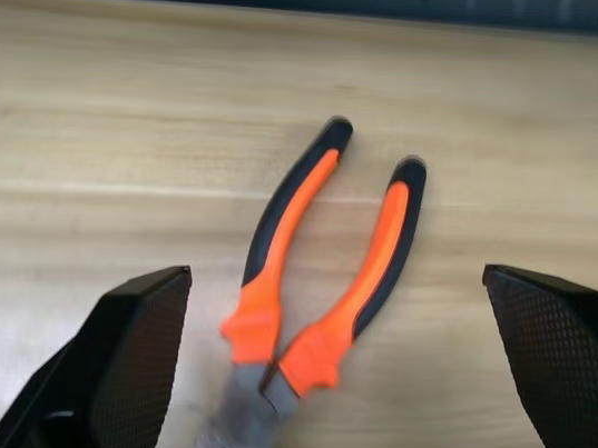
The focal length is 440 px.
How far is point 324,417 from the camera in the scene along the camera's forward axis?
15.2cm

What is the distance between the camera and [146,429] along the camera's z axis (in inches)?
2.82

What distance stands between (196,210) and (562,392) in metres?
0.138

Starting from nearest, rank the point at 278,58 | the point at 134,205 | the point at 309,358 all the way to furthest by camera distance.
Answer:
the point at 309,358 → the point at 134,205 → the point at 278,58

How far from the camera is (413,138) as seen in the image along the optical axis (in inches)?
8.03

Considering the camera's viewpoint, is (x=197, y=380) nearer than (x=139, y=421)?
No

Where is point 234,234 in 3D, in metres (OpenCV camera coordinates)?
(-0.026, 0.004, 0.174)

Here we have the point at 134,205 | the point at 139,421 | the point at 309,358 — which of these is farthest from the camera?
the point at 134,205

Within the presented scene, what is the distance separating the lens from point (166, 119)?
0.189 meters

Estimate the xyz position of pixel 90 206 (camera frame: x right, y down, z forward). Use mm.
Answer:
(-81, -7, 170)

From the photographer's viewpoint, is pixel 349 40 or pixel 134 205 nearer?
pixel 134 205

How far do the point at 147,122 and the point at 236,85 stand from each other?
0.143 feet

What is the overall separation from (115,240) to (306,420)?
0.097m

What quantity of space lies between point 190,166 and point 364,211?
75mm

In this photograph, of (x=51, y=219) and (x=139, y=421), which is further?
(x=51, y=219)

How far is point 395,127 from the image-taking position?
205 mm

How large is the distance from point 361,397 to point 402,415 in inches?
0.64

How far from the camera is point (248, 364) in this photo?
13.9cm

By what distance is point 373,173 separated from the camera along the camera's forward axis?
19.3 centimetres

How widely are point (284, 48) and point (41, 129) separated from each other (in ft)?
0.375

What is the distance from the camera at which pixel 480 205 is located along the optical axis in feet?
0.637

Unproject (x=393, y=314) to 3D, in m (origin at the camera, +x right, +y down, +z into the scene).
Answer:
(0.037, 0.035, 0.169)

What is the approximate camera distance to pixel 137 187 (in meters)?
0.176
